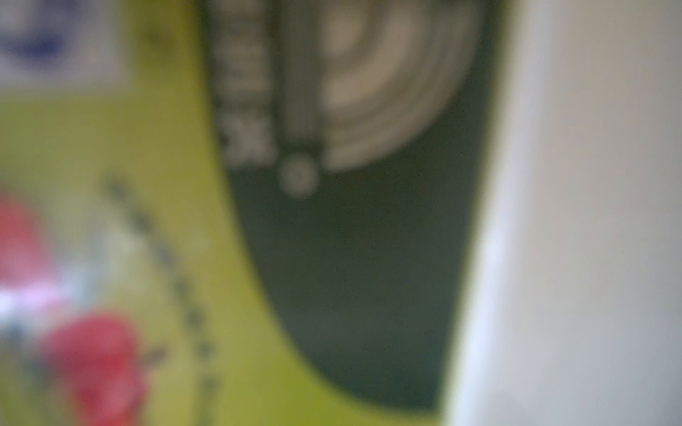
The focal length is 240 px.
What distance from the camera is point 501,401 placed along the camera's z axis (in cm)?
9.9

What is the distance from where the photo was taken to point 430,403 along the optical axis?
91 millimetres

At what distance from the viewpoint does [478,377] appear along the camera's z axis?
9.8 cm

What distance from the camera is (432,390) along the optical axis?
90mm

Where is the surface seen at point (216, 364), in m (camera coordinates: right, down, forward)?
(-0.036, 0.044, 0.075)

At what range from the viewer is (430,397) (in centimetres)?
9.0

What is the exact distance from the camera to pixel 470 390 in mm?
67

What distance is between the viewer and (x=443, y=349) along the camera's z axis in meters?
0.09

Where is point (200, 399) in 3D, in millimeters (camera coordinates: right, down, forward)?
(-42, 56, 77)

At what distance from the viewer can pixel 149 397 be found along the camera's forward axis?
0.235 feet

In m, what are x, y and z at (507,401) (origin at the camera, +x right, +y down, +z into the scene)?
(0.073, 0.073, 0.099)

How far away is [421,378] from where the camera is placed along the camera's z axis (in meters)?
0.09
